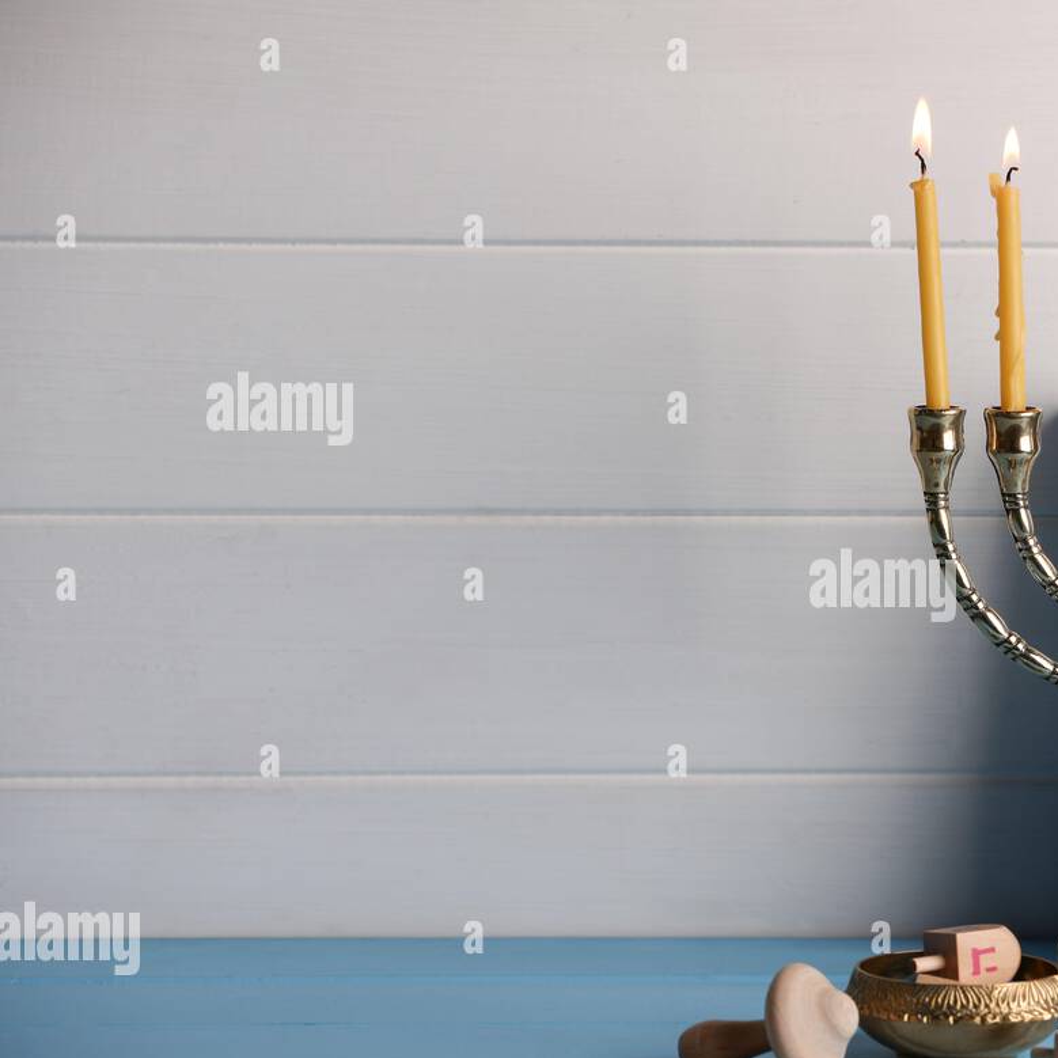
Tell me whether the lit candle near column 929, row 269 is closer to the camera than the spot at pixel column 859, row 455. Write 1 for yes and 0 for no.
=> 1
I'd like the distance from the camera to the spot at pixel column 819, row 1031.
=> Approximately 89.6 centimetres.
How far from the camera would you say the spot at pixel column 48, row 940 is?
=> Approximately 115.3 centimetres.
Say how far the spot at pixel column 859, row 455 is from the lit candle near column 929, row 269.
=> Approximately 19.7 centimetres.
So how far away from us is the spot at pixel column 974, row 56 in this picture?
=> Approximately 114.7 centimetres.
